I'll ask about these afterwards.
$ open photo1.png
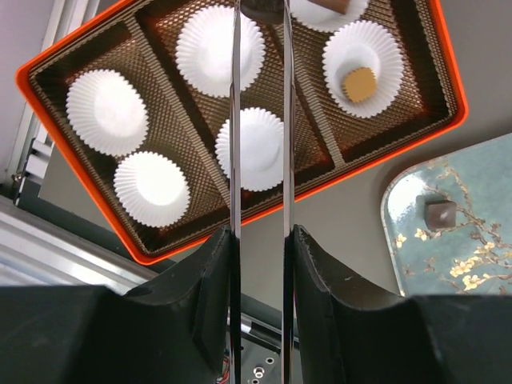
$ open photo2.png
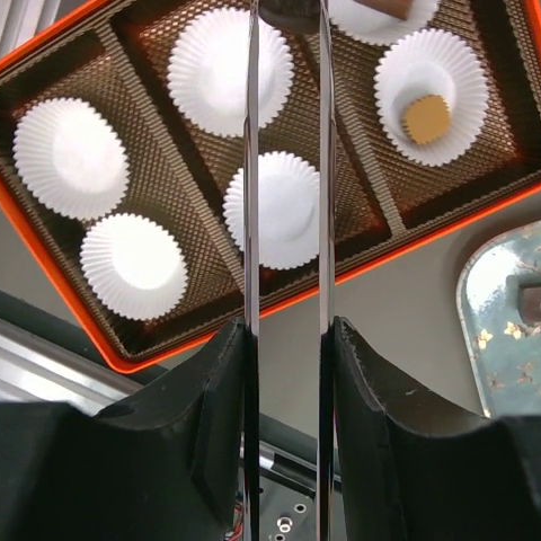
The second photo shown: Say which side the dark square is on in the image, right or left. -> Right.
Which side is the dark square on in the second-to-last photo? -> Right.
